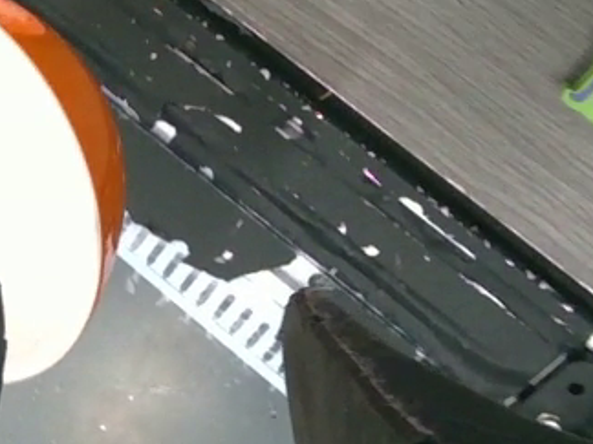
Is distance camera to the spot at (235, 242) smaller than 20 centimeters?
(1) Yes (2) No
(2)
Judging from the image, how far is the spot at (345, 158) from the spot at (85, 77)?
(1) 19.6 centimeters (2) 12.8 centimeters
(1)
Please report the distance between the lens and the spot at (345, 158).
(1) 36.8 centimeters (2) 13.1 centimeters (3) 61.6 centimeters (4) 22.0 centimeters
(1)
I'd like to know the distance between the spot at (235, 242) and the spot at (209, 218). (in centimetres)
1.7 centimeters
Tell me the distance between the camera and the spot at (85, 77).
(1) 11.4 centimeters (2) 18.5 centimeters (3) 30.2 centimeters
(2)
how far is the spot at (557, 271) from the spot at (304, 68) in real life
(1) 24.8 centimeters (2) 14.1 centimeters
(2)
